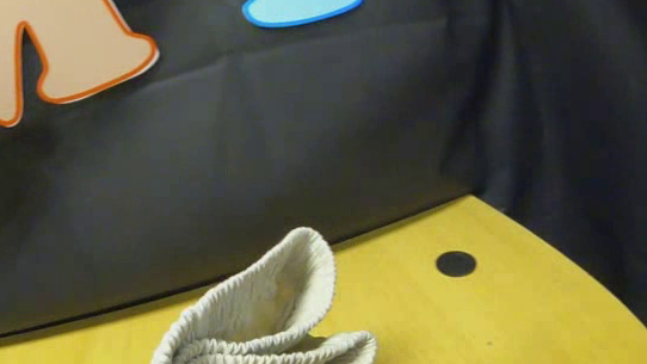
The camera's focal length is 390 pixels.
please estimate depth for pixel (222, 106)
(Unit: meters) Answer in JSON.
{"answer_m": 0.521}
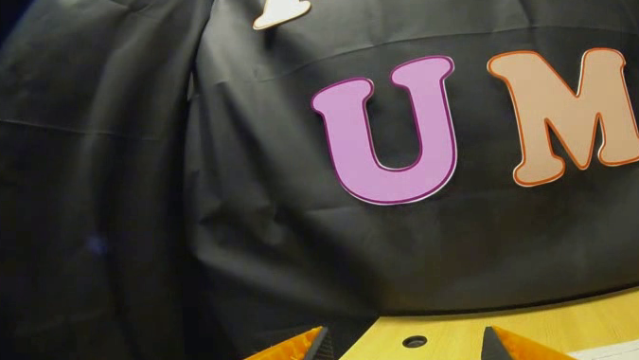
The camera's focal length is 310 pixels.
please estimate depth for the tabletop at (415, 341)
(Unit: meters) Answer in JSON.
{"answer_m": 0.521}
